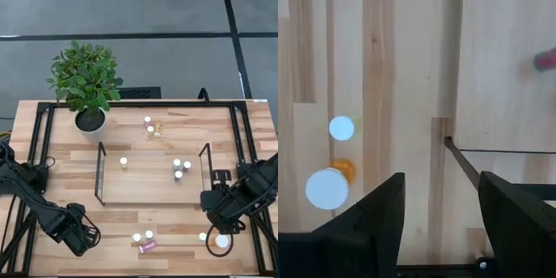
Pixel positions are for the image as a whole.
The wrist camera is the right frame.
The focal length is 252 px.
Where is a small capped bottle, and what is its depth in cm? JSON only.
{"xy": [340, 128], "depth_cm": 26.2}
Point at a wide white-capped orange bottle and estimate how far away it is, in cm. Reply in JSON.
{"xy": [327, 188], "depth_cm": 26.8}
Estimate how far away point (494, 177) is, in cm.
9.8
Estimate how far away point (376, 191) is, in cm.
8.6
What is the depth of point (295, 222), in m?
0.342
